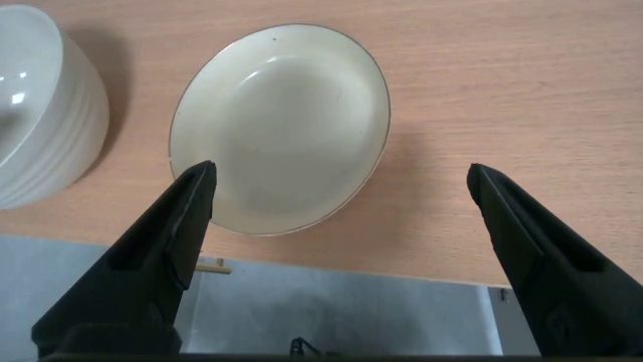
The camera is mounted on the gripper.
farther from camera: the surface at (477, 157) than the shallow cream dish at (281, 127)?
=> no
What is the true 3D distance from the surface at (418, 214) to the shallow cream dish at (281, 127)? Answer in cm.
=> roughly 10.4 cm
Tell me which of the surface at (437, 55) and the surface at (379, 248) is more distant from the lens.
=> the surface at (437, 55)
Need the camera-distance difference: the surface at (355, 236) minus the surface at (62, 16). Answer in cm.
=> roughly -13.3 cm
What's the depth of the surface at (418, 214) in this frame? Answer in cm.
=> roughly 18.2 cm
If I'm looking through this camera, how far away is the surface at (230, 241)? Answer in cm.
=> roughly 20.0 cm
